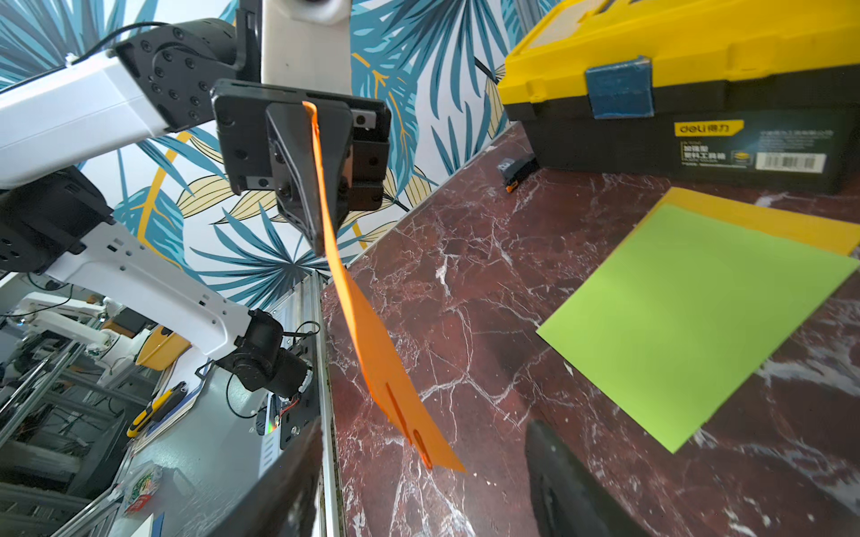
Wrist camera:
- In the direction the gripper is pointing, how far off is the lime green document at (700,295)?
- 18.4 cm
- Tell me the sideways distance I'd have to cover to line up with the lime green document.
- right: 26.3 cm
